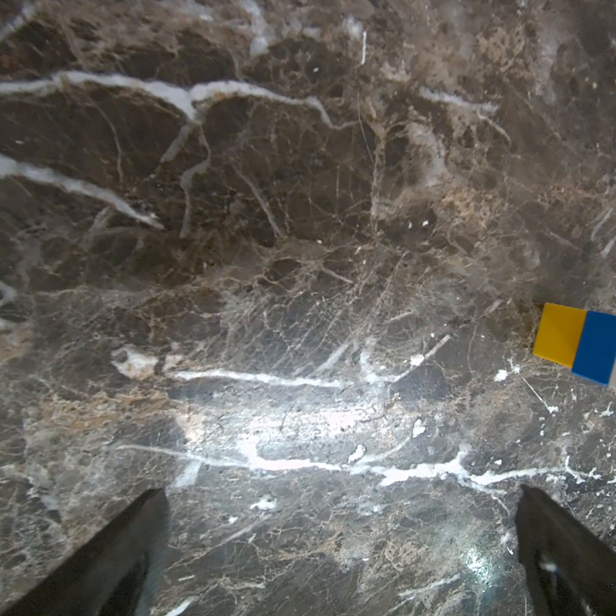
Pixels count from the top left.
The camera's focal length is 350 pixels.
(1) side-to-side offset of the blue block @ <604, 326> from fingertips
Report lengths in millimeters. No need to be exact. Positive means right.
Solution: 130
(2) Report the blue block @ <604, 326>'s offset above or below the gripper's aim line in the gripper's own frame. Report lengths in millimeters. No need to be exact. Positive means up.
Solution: 5
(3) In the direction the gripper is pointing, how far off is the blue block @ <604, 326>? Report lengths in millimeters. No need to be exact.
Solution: 89
